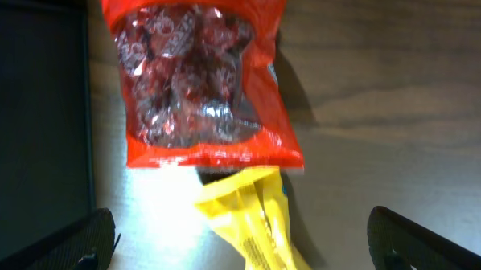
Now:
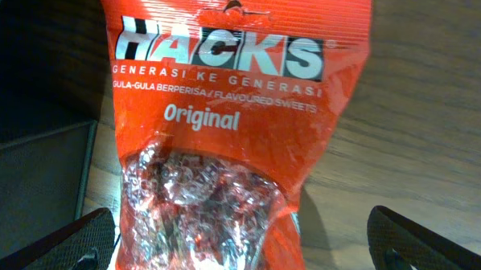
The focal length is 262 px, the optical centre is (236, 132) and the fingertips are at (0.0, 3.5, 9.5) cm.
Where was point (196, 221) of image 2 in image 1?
[185, 75]
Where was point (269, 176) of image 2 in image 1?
[239, 12]
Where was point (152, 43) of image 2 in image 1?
out of view
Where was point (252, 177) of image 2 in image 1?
[224, 18]
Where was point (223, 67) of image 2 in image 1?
out of view
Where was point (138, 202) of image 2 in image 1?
[133, 67]
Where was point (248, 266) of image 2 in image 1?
[235, 110]
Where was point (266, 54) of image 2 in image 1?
out of view
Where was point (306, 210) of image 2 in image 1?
[282, 70]
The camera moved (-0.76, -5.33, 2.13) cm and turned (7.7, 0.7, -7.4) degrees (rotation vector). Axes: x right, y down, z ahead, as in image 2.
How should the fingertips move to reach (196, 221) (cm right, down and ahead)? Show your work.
In image 1: (185, 75)
Lens distortion: small
Without the rotation = (185, 75) rotated by (-7.7, -0.7, 7.4) degrees = (188, 105)
Parallax in y = 105 - 221 = -116 px
Pixels from centre = 105 - 132 = -27 px
Depth = (focal length × move down - pixels from centre × move ahead) / parallax = (262 × (-5.33) - (-27) × 2.13) / (-116) = (-1396.46 - (-57.51)) / (-116) = -1338.95 / (-116) = 11.5 cm
Right of the camera = (x - centre x) × depth / focal length = (196 - 236) × 11.5 / 262 = -1.8 cm
Down from the camera = (y - centre y) × depth / focal length = (221 - 132) × 11.5 / 262 = 3.9 cm
From the fingertips = (right, down, depth) - fingertips = (-1.8, 3.9, 11.5) - (0.0, 3.5, 9.5) = (-1.8, 0.4, 2.0) cm
Would closing now pinch that exact spot? no
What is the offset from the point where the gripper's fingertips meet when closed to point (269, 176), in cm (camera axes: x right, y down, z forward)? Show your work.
In image 1: (239, 12)
Lens distortion: small
Without the rotation = (239, 12) rotated by (-7.7, -0.7, 7.4) degrees = (248, 53)
Parallax in y = 53 - 176 = -123 px
Pixels from centre = 53 - 132 = -79 px
Depth = (focal length × move down - pixels from centre × move ahead) / parallax = (262 × (-5.33) - (-79) × 2.13) / (-123) = (-1396.46 - (-168.27)) / (-123) = -1228.19 / (-123) = 10.0 cm
Right of the camera = (x - centre x) × depth / focal length = (269 - 236) × 10.0 / 262 = 1.3 cm
Down from the camera = (y - centre y) × depth / focal length = (176 - 132) × 10.0 / 262 = 1.7 cm
From the fingertips = (right, down, depth) - fingertips = (1.3, 1.7, 10.0) - (0.0, 3.5, 9.5) = (1.3, -1.8, 0.5) cm
Would closing now pinch that exact spot? maybe
